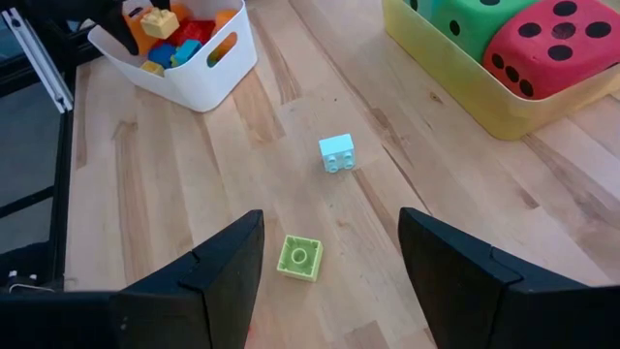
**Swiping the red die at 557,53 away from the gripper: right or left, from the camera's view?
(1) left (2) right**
2

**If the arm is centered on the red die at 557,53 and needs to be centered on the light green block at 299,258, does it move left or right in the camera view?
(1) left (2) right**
1

